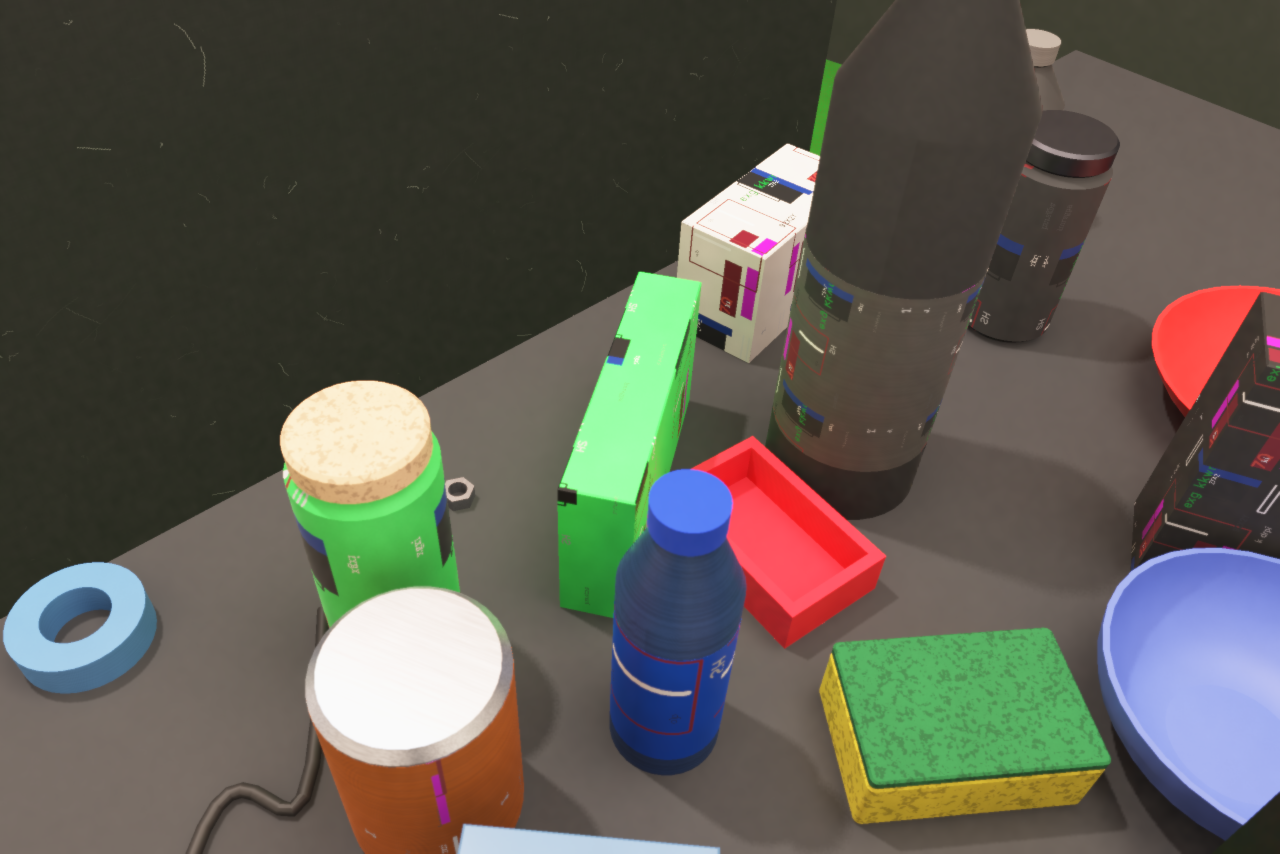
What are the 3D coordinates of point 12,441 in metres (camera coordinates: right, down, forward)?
(-0.489, 0.011, 0.785)

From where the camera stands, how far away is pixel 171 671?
479 millimetres

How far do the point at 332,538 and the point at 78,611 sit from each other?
7.70 inches

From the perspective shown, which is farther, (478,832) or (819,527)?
(819,527)

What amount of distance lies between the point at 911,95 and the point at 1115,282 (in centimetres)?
41.5

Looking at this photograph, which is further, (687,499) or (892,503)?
(892,503)

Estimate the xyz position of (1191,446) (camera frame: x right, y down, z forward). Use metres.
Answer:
(0.277, 0.010, 0.506)

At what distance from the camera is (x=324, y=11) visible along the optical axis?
769mm

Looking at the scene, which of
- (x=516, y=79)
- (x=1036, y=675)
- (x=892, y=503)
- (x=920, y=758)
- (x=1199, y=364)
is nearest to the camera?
(x=920, y=758)

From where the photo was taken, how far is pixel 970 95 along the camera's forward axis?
1.293ft

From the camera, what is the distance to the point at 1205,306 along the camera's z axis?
667mm

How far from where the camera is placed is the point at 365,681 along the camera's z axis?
35.6 cm

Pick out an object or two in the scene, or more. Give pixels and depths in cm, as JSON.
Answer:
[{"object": "tray", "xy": [790, 544], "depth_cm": 54.5}, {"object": "jar", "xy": [368, 494], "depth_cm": 37.7}]

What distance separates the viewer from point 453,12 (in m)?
0.850

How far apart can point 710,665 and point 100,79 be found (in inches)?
23.26

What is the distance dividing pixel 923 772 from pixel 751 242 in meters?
0.321

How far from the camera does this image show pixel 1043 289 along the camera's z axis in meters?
0.643

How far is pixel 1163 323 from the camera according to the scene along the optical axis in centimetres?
64.3
